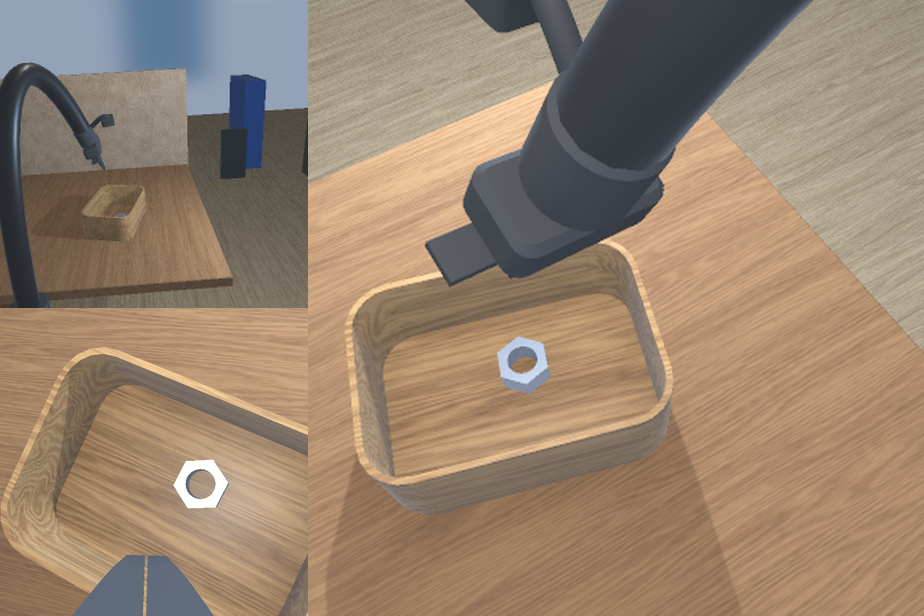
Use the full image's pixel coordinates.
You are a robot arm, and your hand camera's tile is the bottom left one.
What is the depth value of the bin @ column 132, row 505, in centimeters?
About 36 cm from the camera.

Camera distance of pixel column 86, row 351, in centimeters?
Depth: 29 cm.

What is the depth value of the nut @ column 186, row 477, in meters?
Estimated at 0.33 m.

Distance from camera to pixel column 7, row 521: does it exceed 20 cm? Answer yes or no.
yes

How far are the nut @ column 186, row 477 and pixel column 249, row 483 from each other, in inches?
Somewhere around 2 in.

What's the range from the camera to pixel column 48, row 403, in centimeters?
About 30 cm.

